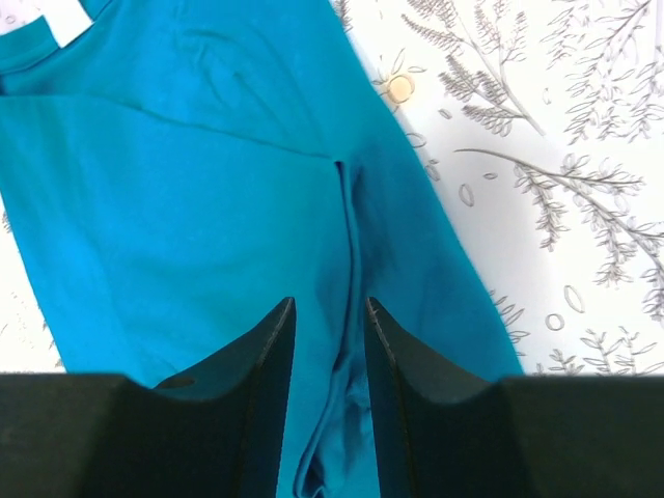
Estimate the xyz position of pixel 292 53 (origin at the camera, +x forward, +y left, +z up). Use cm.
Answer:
(17.2, 1.7, 8.5)

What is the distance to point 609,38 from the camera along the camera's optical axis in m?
0.137

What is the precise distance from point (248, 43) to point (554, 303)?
16.7 cm

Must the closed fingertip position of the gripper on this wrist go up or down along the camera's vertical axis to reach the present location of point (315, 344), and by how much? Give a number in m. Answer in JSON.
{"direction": "down", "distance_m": 0.021}

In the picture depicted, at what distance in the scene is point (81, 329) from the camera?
231 mm

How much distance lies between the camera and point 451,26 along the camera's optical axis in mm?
154

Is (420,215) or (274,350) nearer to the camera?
(274,350)

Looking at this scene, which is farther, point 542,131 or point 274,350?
point 542,131

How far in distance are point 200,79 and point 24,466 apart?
192 mm

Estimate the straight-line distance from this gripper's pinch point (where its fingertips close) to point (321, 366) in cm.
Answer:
4.2

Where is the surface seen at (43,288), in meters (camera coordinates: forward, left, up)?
(0.238, 0.171, -0.021)

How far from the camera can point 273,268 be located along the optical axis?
187 mm

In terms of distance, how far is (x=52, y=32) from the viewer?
22.1 centimetres

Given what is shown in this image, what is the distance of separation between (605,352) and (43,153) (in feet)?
0.959

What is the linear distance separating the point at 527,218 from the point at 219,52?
151mm

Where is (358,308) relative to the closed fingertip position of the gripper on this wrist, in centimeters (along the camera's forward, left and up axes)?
(2.5, -1.2, -0.4)

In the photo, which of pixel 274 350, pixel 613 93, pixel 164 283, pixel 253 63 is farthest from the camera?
pixel 164 283

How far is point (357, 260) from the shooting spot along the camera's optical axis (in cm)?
17.0

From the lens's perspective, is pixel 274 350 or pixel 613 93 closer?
pixel 274 350

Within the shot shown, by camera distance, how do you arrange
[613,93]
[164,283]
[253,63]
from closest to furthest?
[613,93]
[253,63]
[164,283]

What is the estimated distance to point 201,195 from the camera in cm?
19.6

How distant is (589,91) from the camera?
0.141 meters

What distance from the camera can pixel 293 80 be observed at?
17.3 centimetres

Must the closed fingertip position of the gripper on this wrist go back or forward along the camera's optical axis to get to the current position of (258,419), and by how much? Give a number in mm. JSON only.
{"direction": "back", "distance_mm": 71}

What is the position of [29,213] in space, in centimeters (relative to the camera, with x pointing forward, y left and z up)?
(23.9, 17.9, 2.4)

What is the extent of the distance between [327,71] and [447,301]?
0.105 m

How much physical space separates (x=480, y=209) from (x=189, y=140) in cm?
13.7
